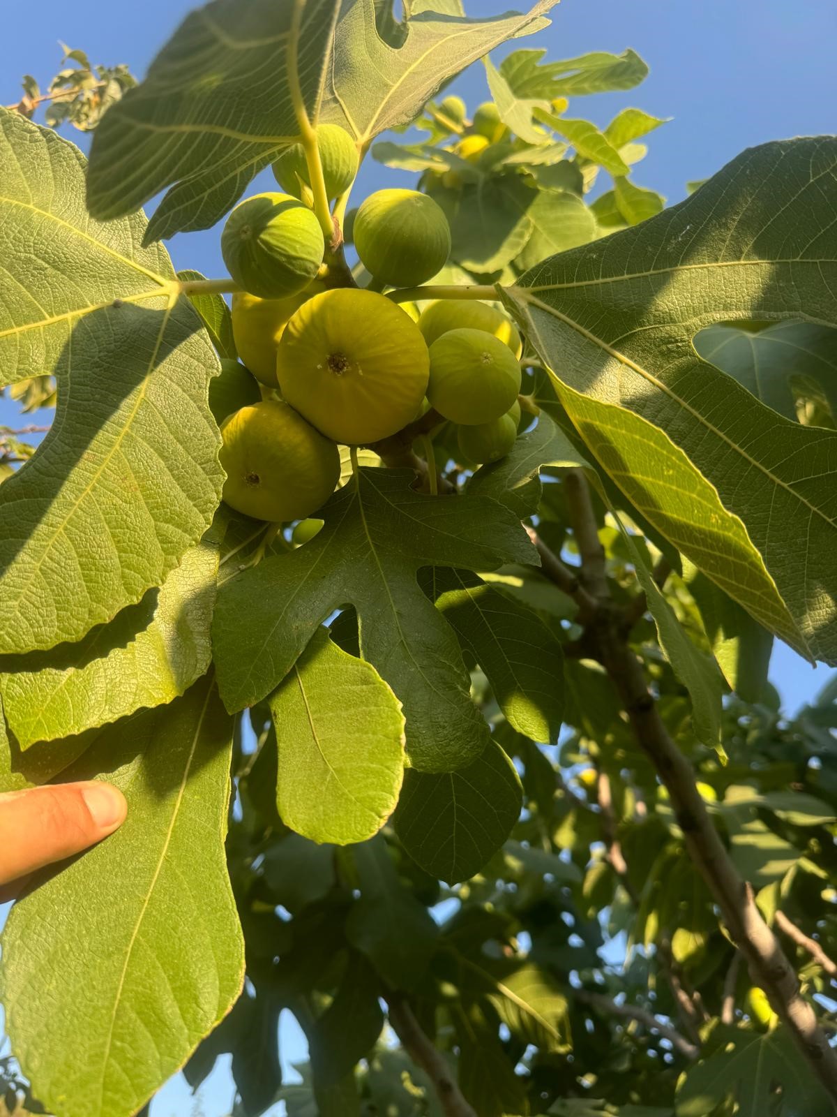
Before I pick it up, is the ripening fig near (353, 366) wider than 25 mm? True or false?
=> true
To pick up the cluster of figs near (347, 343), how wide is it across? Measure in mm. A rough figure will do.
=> 93 mm
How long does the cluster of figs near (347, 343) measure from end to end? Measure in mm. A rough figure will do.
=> 131 mm
